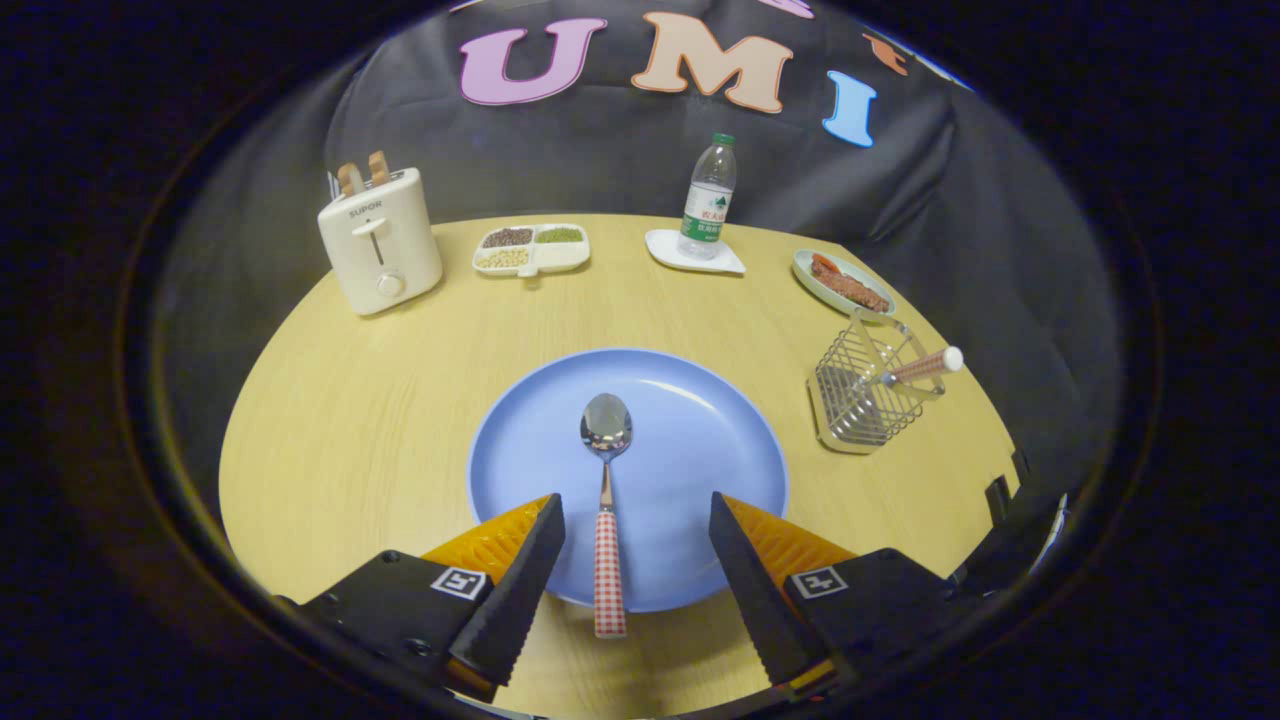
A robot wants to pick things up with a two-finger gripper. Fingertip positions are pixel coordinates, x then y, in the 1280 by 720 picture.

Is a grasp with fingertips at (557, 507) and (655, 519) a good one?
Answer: Yes

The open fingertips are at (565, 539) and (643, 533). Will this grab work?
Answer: Yes

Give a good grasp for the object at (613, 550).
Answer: [[577, 522], [633, 525]]

